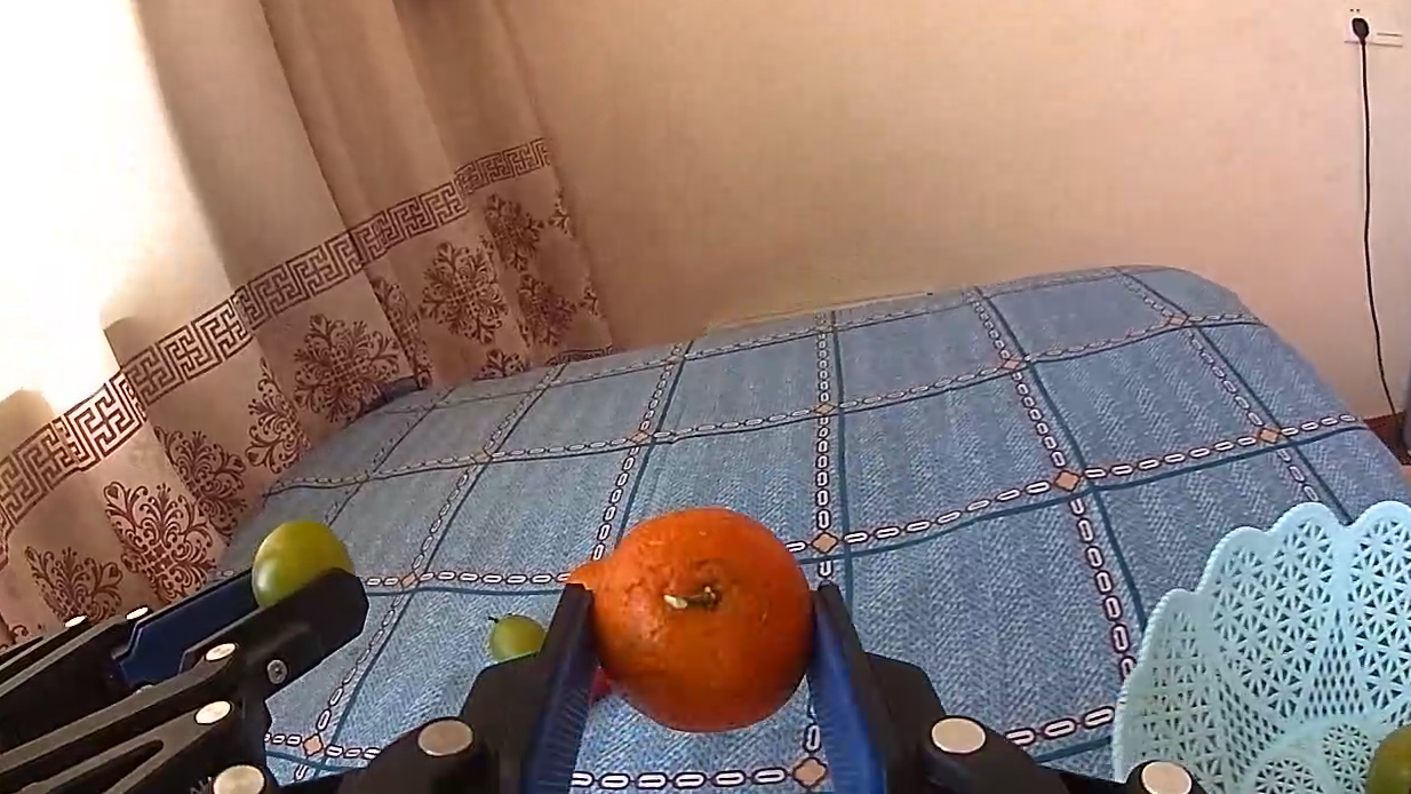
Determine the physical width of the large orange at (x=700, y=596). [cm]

3.6cm

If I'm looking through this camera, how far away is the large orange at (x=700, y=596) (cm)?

10.4cm

